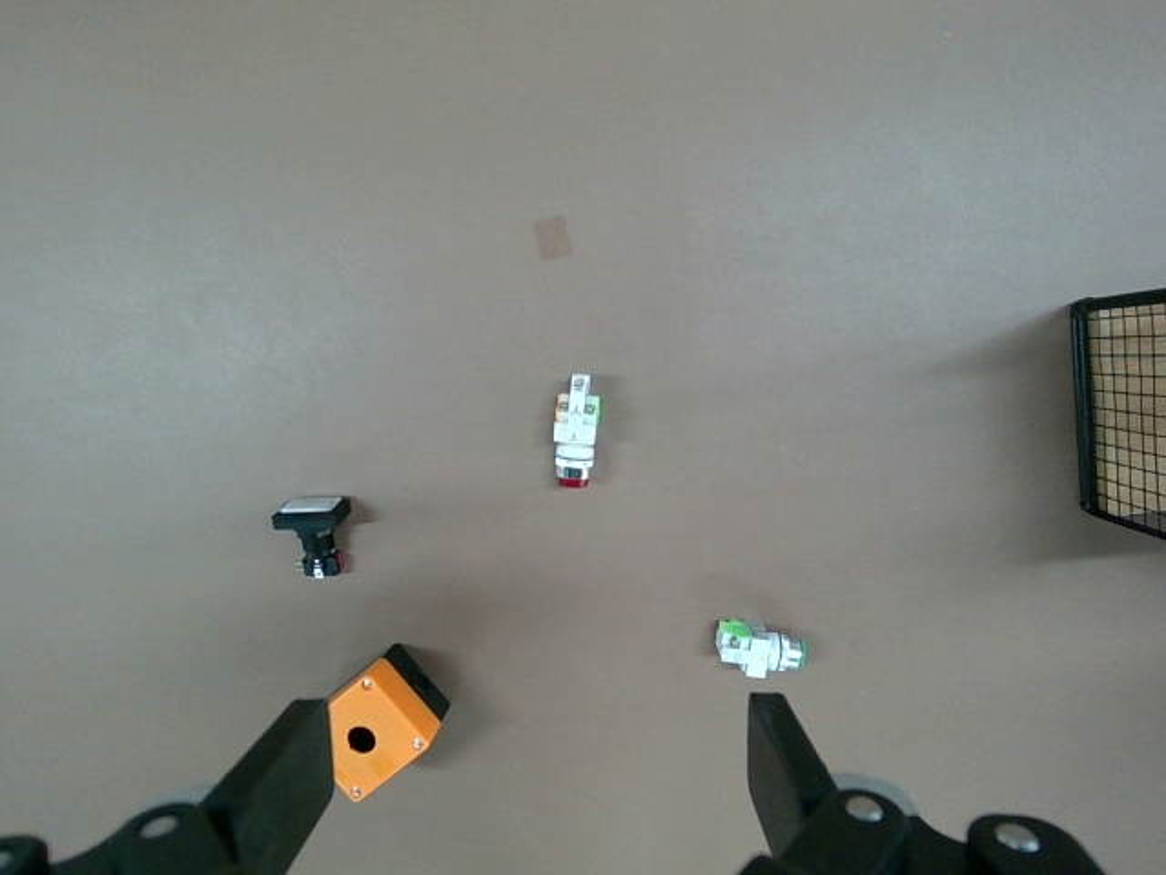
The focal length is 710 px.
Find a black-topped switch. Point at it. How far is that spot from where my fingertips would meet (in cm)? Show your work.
Where the fingertips would meet: at (544, 712), depth ≈ 16.4 cm
Black-topped switch: at (316, 531), depth ≈ 53.6 cm
Ahead = object depth - fingertip depth = 53.6 - 16.4 = 37.2 cm
Right of the fingertips ≈ -19.7 cm
Down from the fingertips ≈ 0.3 cm
Total distance = sqrt(ahead^2 + right^2 + down^2) = sqrt(37.2^2 + (-19.7)^2 + 0.3^2) = 42.1 cm
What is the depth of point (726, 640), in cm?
52.5
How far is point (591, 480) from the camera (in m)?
0.545
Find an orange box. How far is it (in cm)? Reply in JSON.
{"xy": [383, 722], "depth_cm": 51.5}
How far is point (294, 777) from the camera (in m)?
0.130
